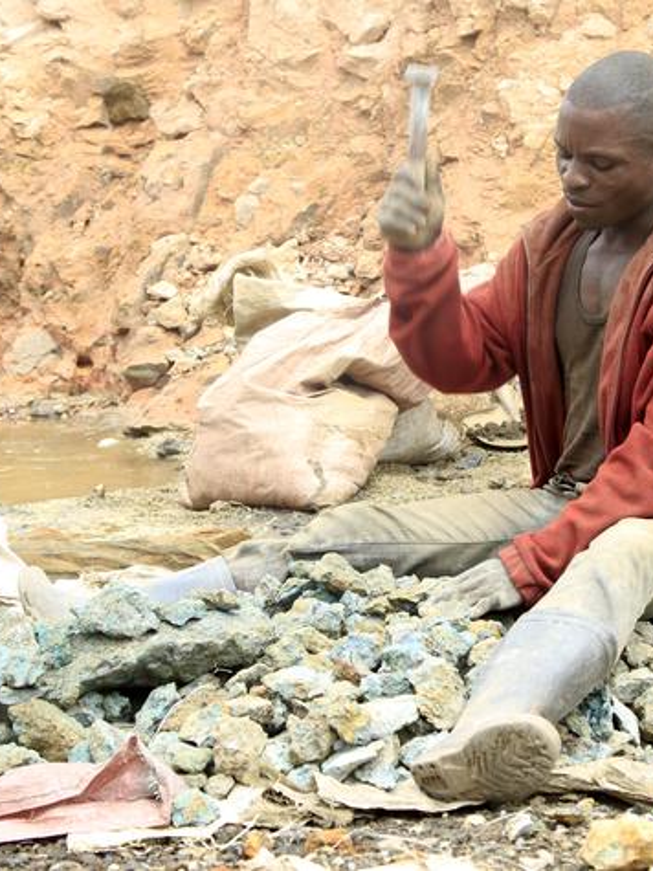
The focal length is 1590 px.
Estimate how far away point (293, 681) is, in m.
2.742
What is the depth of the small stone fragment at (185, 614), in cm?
298.9
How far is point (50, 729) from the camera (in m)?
2.721
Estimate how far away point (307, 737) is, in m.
2.590
